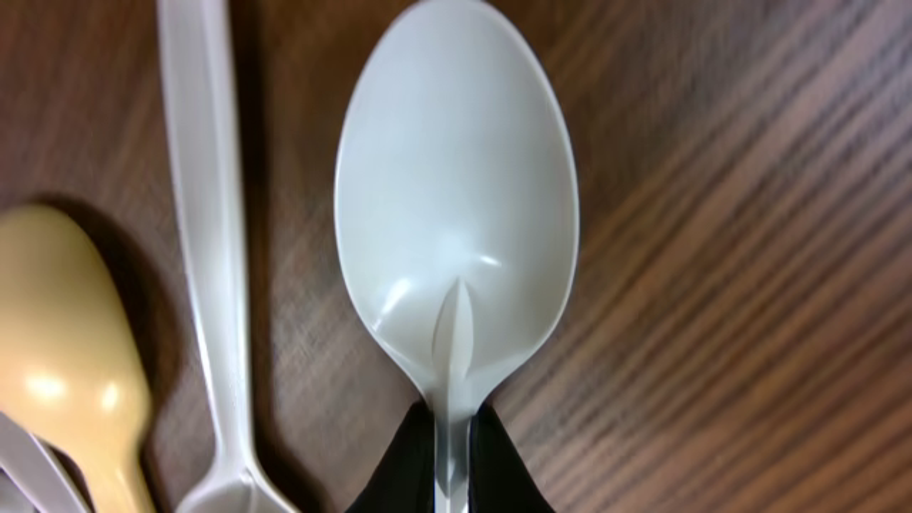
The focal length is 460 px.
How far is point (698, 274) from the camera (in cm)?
8.1
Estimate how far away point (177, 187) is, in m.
0.081
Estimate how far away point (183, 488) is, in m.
0.108
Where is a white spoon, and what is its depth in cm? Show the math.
Position in the image: (456, 200)
Endpoints: (339, 256), (576, 256)
Span in the image = 576 - 339 = 237 px
Physical span ~ 4.2 cm
Depth = focal length * physical span / span in the image = 460 * 4.2 / 237 = 8.2 cm
